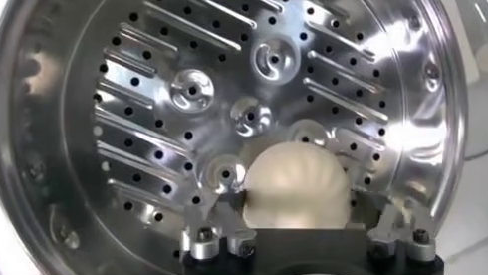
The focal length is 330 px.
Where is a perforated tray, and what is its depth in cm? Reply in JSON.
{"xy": [264, 56], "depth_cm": 27.2}
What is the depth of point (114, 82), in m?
0.250
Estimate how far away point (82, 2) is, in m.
0.223
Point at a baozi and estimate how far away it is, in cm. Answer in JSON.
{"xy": [296, 185], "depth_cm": 22.6}
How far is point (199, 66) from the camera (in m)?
0.261
